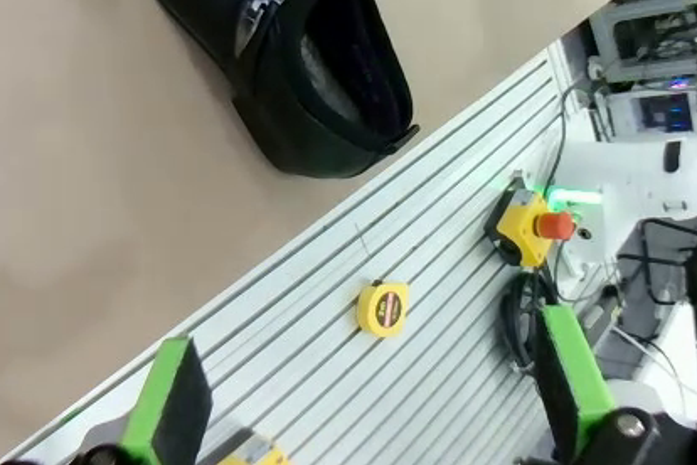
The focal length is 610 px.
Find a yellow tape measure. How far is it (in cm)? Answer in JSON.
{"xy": [384, 309], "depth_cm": 64.9}
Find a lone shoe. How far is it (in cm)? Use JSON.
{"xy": [266, 29], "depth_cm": 32.3}
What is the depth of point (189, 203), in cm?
36.9
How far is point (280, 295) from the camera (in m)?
0.581
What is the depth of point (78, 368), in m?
0.313
